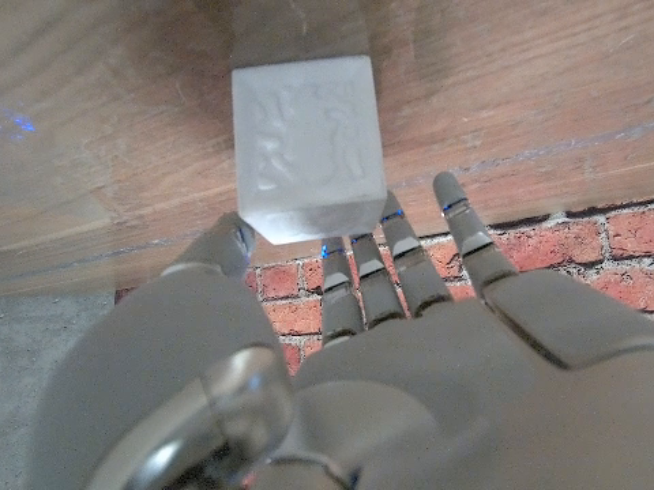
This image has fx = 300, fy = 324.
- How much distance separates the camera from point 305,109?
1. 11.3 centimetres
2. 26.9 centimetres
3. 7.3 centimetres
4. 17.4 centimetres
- 1.
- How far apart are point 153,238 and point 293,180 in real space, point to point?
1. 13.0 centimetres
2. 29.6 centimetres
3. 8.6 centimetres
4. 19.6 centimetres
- 2.
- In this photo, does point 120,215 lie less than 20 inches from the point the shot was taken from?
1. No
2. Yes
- 2.
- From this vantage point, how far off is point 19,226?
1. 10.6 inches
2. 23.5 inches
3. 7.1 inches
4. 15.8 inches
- 1.
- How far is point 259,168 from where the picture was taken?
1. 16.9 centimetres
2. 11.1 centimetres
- 2.
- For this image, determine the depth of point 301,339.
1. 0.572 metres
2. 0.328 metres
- 1.
